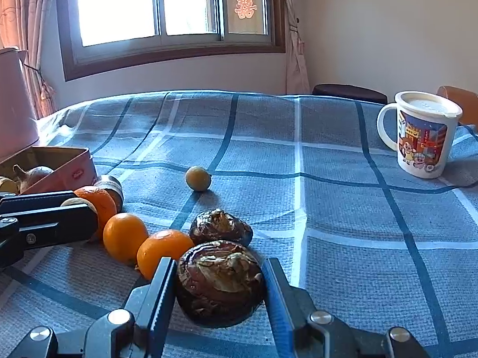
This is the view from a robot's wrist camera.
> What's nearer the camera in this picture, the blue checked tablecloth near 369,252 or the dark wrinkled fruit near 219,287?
The dark wrinkled fruit.
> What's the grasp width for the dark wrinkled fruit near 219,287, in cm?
Approx. 3.5 cm.
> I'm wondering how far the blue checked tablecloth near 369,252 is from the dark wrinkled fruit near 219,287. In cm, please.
Approx. 14.8 cm.
